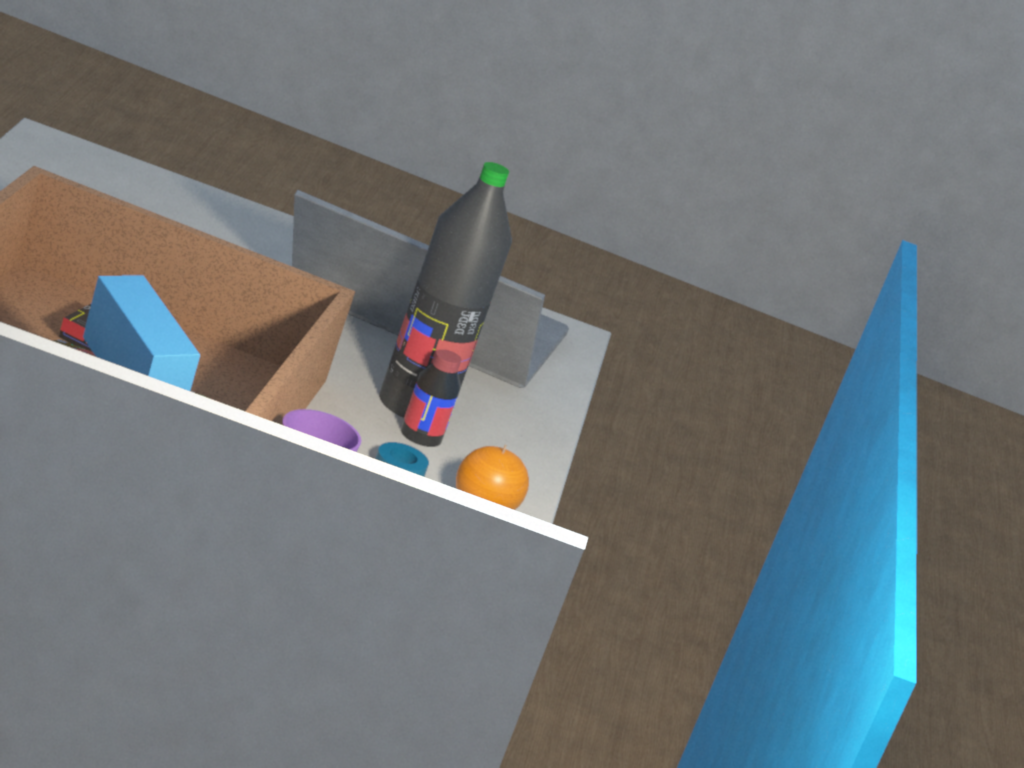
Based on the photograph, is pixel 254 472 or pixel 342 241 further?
pixel 342 241

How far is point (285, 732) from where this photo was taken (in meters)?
2.051

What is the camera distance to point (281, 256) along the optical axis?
3124 mm

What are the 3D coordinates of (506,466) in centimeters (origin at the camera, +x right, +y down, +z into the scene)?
(-0.6, 8.9, 265.5)

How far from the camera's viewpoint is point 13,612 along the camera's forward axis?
204.6 centimetres

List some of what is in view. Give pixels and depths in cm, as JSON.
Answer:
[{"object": "bottle", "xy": [452, 286], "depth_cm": 276.2}, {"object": "block", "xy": [139, 331], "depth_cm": 245.8}]

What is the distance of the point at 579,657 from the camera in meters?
4.183

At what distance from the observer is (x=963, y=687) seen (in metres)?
4.524

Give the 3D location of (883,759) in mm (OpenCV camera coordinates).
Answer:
(636, 643, 4206)

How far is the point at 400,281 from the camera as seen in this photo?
9.607 ft

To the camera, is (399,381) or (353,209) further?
(353,209)

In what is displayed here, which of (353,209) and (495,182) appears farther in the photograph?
(353,209)

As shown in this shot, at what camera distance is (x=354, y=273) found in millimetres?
2957

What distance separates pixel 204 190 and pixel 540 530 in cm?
140.5

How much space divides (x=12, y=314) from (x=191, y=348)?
37.4 cm

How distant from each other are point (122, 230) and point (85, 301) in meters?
0.093

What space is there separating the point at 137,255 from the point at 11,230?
14.5 centimetres

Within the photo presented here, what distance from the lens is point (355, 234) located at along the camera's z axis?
9.473 ft
